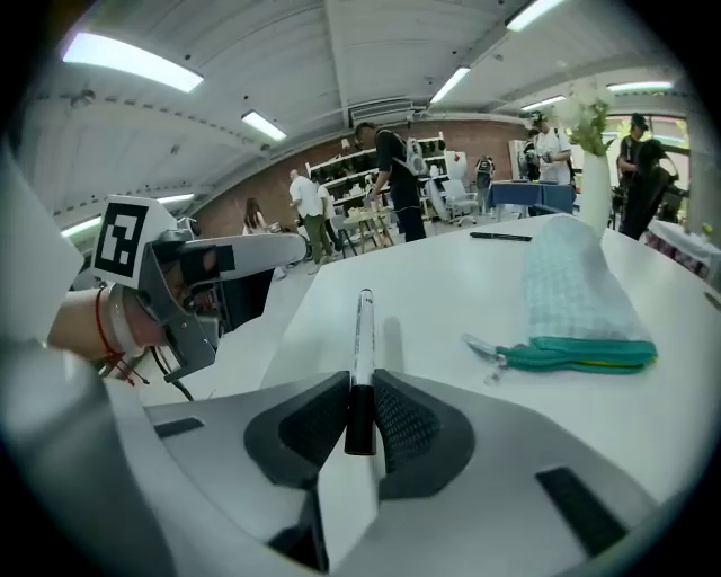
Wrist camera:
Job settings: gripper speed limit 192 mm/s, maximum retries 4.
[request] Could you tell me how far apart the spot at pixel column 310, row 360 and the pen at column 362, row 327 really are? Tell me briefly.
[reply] Straight line: 3.2 inches.
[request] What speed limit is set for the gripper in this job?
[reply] 192 mm/s
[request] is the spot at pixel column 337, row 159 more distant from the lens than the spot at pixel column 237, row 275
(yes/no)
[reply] yes
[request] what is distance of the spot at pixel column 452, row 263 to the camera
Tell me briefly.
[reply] I'd estimate 10.4 inches.
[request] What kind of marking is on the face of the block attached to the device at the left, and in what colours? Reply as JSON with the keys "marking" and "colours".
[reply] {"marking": "square tag pattern", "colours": ["black", "white"]}
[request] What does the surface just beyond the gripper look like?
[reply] It is a smooth, plain white tabletop.
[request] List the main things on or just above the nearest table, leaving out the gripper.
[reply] marker, dark pen, zip pouch, vase with flowers
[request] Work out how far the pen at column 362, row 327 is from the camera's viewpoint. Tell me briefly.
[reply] The pen at column 362, row 327 sits about 5.2 inches away.
